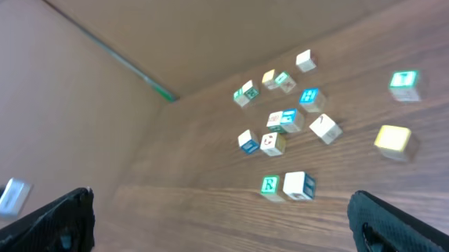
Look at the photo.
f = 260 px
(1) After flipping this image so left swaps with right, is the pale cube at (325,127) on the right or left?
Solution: left
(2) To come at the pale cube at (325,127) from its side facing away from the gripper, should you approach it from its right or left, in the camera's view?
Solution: right
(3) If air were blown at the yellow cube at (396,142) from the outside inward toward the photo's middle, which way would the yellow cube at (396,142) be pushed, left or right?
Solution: left
